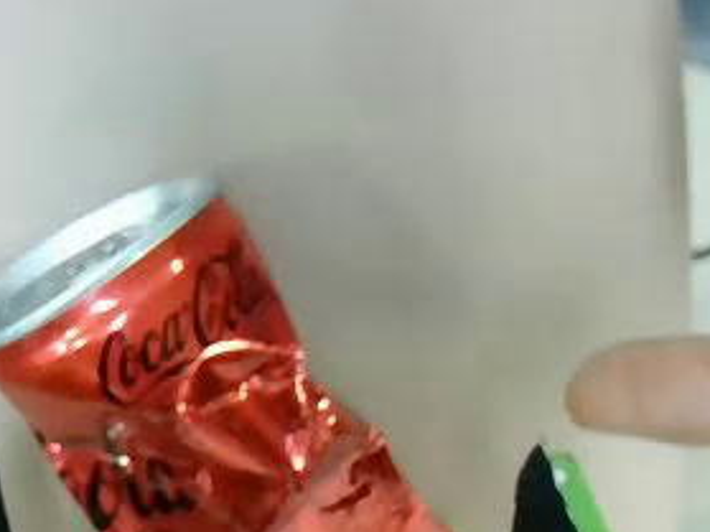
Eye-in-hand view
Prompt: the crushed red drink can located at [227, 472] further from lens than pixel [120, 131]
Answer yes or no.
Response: no

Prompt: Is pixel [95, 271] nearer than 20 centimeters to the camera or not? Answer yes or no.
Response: yes

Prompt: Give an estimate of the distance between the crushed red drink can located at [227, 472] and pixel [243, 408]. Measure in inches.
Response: 0.4

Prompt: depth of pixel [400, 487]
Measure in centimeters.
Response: 15.3

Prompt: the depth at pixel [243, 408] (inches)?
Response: 5.3

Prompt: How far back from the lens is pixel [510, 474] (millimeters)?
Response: 204

